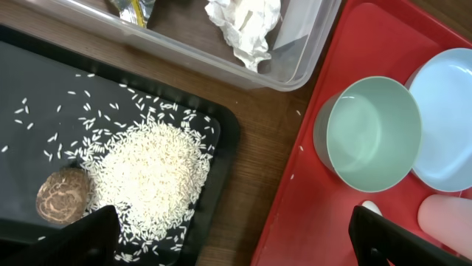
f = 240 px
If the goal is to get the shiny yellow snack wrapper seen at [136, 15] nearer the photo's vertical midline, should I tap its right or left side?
Left

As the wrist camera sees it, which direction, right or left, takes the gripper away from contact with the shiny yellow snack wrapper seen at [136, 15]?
Right

